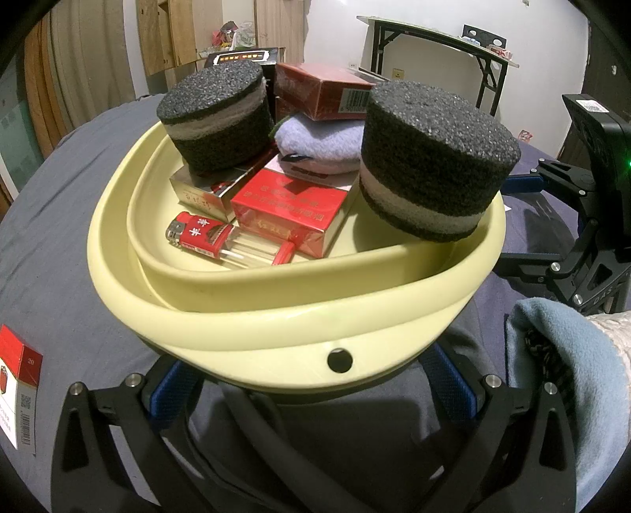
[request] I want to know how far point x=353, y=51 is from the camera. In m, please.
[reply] The depth is 1.312 metres.
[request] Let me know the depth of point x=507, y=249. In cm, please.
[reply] Looks like 15.2 centimetres.
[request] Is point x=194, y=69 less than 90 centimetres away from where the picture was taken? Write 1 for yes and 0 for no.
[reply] 0
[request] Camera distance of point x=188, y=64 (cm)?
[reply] It's roughly 115.5 centimetres from the lens.
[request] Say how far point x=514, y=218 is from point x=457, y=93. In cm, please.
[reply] Close to 192.0 centimetres.
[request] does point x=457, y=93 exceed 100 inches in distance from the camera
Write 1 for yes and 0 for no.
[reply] 0
